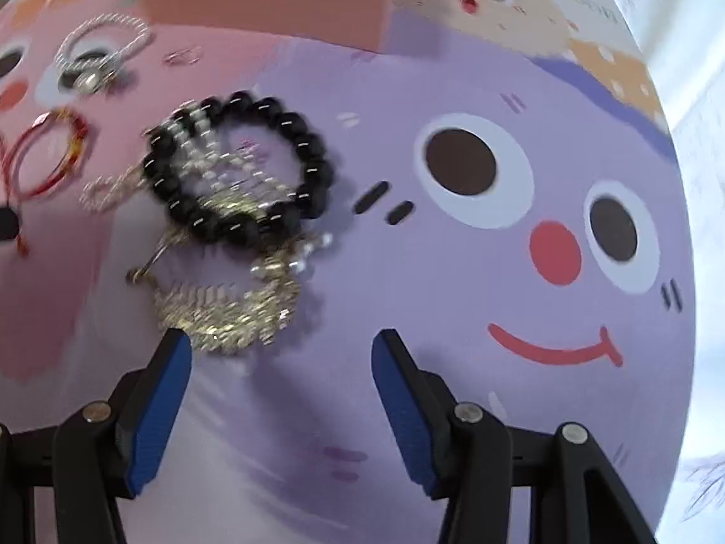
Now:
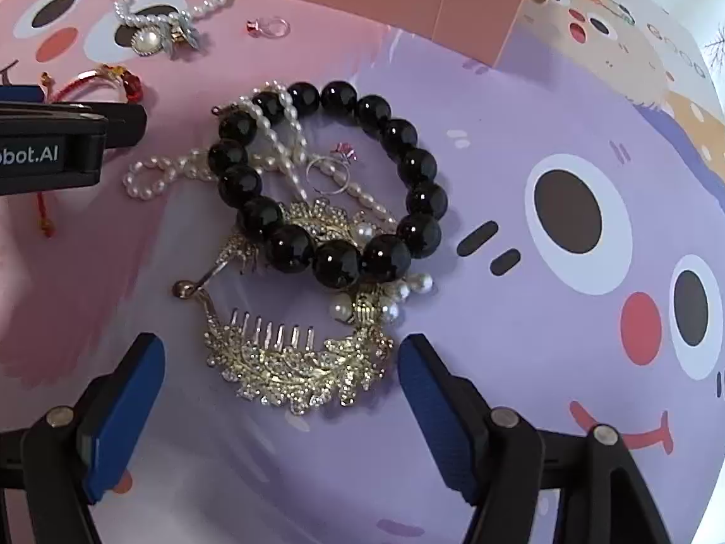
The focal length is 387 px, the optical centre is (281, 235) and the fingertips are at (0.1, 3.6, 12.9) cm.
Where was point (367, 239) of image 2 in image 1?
[264, 209]
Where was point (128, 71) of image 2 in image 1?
[73, 111]
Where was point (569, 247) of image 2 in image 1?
[464, 192]
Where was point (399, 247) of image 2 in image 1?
[290, 211]
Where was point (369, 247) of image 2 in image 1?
[267, 215]
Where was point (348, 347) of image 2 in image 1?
[263, 295]
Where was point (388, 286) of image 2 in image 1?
[292, 245]
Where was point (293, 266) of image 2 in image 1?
[210, 236]
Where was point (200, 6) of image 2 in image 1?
[126, 47]
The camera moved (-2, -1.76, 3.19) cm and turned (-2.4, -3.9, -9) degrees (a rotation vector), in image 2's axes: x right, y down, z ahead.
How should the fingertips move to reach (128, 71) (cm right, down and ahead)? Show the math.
Match in image 1: (73, 111)
Lens distortion: too large to triangulate
Estimated depth ≈ 17.2 cm
Right of the camera ≈ -7.7 cm
Down from the camera ≈ -8.3 cm
Offset = (right, down, depth) − fingertips = (-7.7, -8.3, 17.2) − (0.1, 3.6, 12.9) = (-7.8, -11.9, 4.3) cm
Would the fingertips close on that exact spot? no
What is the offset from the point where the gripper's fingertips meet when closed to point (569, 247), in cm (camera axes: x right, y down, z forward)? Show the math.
Match in image 1: (464, 192)
Lens distortion: too large to triangulate
Estimated depth ≈ 12.8 cm
Right of the camera ≈ 12.0 cm
Down from the camera ≈ 0.5 cm
Offset = (right, down, depth) − fingertips = (12.0, 0.5, 12.8) − (0.1, 3.6, 12.9) = (11.9, -3.1, -0.1) cm
Would the fingertips close on that exact spot? no
